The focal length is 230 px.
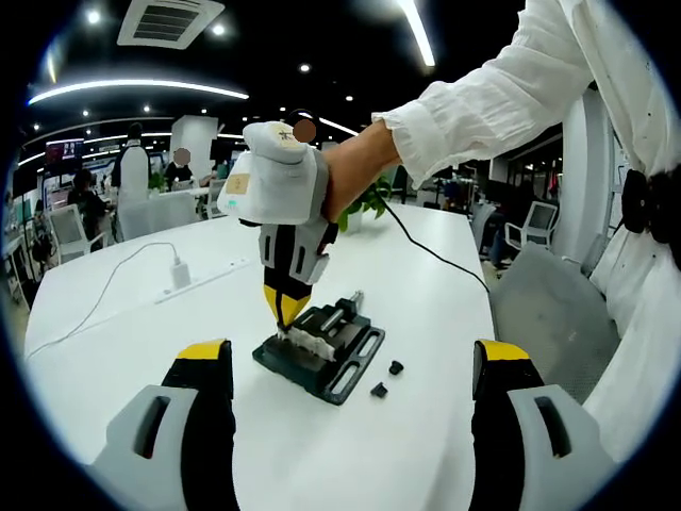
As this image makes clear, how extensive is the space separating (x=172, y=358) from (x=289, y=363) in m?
0.18

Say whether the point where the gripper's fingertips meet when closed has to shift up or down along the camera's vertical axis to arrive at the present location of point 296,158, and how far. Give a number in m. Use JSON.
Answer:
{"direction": "up", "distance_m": 0.115}

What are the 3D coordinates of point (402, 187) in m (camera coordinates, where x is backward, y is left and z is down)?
(-2.095, -0.526, -0.586)

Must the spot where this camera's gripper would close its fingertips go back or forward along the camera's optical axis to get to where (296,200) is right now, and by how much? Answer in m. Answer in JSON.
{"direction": "forward", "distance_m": 0.040}

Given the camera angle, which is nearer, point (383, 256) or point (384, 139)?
point (384, 139)

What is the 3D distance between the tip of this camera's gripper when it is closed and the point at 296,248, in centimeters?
11.7

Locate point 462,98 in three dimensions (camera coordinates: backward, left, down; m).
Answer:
(-0.150, -0.102, -0.135)

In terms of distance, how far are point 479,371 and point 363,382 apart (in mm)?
199

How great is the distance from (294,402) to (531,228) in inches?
100.16

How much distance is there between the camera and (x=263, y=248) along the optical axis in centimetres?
22.5

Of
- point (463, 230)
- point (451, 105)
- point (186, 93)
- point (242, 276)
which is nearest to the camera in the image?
point (451, 105)

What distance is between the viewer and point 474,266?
0.63 metres

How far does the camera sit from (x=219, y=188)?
9.160 feet

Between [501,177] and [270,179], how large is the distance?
621.8 cm

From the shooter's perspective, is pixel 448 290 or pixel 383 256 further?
pixel 383 256

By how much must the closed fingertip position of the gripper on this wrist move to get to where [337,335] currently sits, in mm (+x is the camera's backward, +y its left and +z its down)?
(-170, 18, 59)

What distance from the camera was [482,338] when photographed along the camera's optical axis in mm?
314

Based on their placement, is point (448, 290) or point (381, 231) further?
point (381, 231)

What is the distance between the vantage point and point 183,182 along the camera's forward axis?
3.11 meters

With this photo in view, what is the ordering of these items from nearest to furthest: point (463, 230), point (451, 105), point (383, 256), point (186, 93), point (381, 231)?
point (451, 105) → point (383, 256) → point (381, 231) → point (463, 230) → point (186, 93)

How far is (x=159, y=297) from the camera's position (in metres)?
0.33

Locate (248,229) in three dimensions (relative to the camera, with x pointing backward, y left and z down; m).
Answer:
(-0.847, 0.407, -0.076)

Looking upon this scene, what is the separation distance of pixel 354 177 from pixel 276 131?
0.278ft

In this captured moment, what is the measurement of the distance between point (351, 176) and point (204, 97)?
5.57 m

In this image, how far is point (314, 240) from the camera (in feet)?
0.63

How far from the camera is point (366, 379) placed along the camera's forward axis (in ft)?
0.80

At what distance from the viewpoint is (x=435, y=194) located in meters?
4.28
